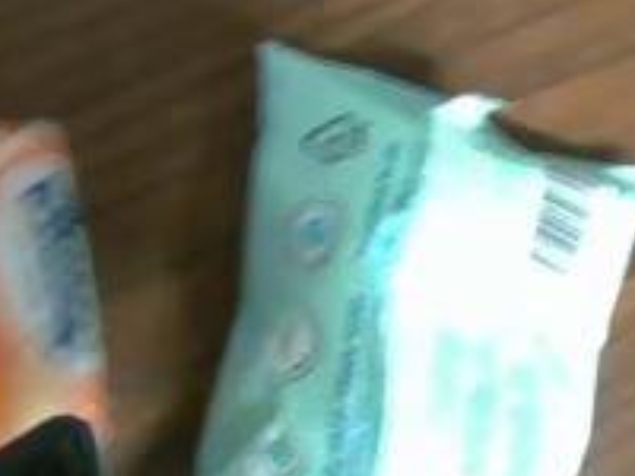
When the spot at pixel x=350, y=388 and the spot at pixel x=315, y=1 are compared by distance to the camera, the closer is the spot at pixel x=350, y=388.
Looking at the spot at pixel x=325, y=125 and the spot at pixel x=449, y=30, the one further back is the spot at pixel x=449, y=30.
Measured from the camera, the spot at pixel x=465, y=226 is 6.8in away.
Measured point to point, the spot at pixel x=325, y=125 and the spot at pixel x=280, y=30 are 1.7in apart.
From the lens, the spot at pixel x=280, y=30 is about 8.4in away.
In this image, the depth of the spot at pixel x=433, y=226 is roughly 6.7in.
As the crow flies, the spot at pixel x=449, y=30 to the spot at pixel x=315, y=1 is 1.1in.
